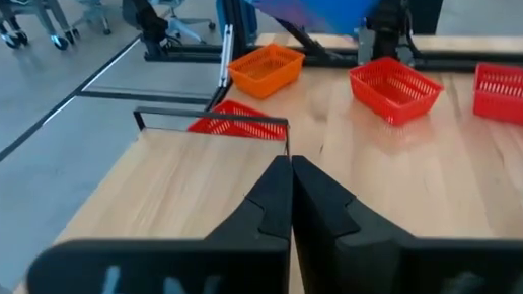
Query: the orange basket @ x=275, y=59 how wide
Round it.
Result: Maybe 16 cm.
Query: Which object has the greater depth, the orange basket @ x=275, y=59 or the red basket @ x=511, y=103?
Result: Probably the orange basket.
